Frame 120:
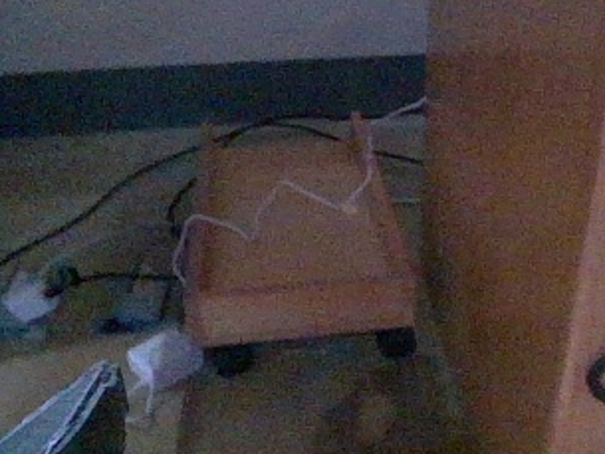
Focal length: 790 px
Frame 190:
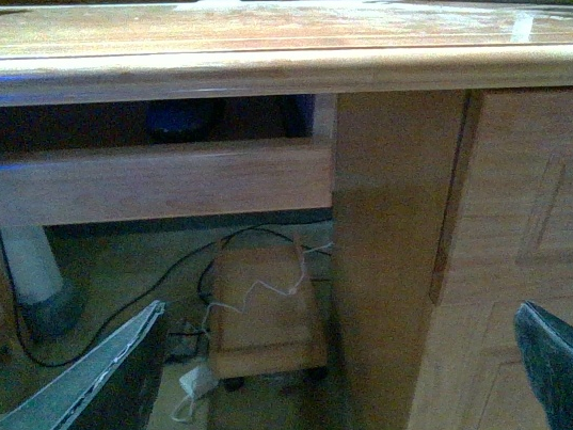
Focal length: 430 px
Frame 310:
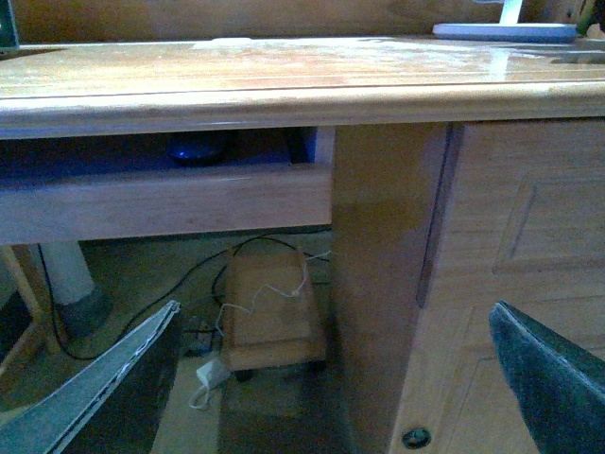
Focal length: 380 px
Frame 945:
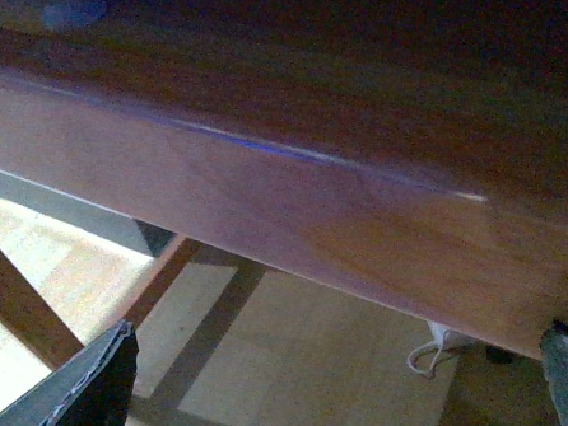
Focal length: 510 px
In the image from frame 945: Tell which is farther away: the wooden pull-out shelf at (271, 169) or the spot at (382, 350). spot at (382, 350)
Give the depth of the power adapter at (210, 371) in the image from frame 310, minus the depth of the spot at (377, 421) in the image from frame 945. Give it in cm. 32.2
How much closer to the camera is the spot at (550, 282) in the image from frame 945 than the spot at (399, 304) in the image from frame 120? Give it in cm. 82.9
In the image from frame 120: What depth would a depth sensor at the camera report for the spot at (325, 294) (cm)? 91.2
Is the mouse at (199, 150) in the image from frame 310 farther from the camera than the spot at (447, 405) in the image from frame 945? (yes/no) no
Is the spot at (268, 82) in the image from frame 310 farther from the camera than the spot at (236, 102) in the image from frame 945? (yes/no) yes
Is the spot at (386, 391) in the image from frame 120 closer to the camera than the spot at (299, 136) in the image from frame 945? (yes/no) no
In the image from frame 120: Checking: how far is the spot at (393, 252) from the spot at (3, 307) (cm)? 53.6
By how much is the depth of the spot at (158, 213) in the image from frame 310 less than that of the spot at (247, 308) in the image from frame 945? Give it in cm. 57.8
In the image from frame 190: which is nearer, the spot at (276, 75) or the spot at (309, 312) spot at (276, 75)
